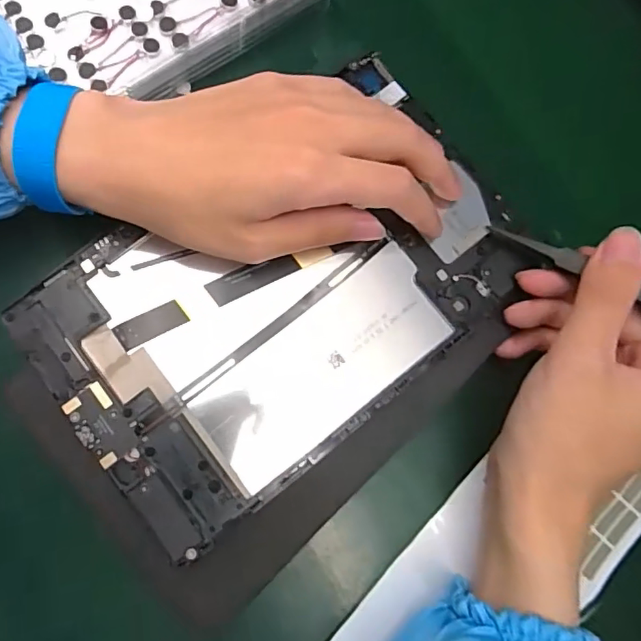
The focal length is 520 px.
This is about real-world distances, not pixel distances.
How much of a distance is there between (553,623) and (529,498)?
0.046 metres

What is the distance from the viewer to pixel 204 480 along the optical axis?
9.43 inches

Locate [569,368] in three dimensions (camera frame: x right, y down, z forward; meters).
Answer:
(0.102, 0.020, 0.244)

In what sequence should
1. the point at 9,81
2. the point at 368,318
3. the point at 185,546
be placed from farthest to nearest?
1. the point at 368,318
2. the point at 185,546
3. the point at 9,81

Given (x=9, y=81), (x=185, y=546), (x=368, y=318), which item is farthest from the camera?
(x=368, y=318)

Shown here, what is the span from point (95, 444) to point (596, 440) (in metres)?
0.216

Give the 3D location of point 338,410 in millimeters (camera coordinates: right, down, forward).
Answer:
(6, 43, 259)

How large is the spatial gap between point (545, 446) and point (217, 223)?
0.169 meters

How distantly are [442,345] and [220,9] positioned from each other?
0.710 ft

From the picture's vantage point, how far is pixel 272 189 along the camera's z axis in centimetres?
21.1

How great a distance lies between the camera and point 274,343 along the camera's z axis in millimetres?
259

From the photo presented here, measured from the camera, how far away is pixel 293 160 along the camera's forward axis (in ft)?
0.679

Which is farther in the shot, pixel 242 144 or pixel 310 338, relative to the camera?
pixel 310 338

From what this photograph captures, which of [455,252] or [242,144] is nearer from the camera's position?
[242,144]

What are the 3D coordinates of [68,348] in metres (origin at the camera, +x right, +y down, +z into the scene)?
(-0.124, 0.013, 0.237)

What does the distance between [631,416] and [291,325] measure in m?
0.146

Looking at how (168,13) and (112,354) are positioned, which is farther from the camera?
(168,13)

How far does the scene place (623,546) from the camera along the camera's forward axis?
29.8 centimetres

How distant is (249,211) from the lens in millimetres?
217

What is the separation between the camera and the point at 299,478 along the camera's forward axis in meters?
0.251

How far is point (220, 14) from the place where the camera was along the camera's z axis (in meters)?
0.277

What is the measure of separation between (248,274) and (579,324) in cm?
14.8

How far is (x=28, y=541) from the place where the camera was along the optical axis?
245mm
